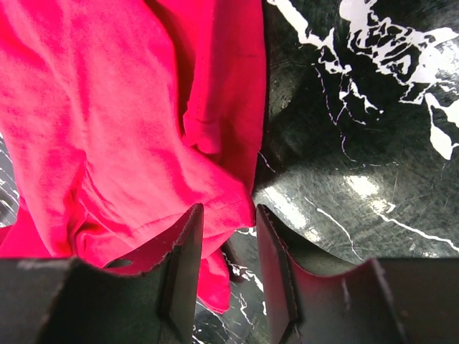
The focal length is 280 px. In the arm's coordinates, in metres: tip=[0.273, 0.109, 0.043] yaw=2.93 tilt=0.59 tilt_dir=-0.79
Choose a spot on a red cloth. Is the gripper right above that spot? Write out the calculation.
Red cloth: pixel (133, 98)
Where the gripper would land: (242, 196)
Gap right in the image ≈ -0.081 m
Gap up in the image ≈ 0.044 m
Image right, in the arm's axes = (cos(yaw), sin(yaw)) = (cos(2.93), sin(2.93)) = (-0.978, 0.210)
Image up, in the arm's axes = (-sin(yaw), cos(yaw)) = (-0.210, -0.978)
Move = gap right × image right + gap up × image up = -0.081 × (-0.978, 0.210) + 0.044 × (-0.210, -0.978) = (0.070, -0.060) m
New position = tip + move = (0.273, 0.109) + (0.070, -0.060) = (0.343, 0.049) m
Length of the move = √(0.070² + (-0.060)²) = 0.092 m
Lined up (within 0.02 m)? 0.092 ≥ 0.02, so no
